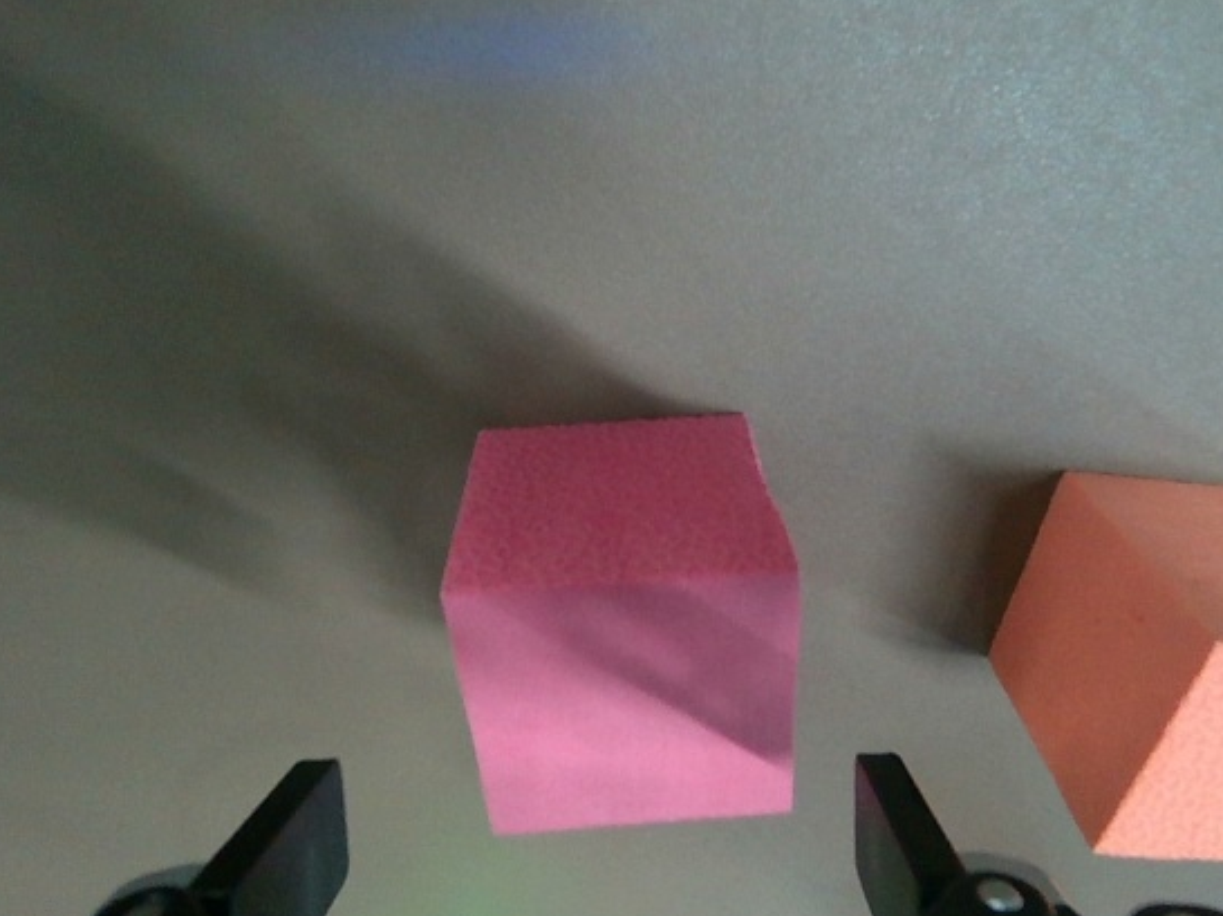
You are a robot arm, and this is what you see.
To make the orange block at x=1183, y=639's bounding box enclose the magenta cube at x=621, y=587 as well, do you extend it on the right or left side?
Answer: Left
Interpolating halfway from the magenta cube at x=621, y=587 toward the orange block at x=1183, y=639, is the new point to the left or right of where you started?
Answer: Right
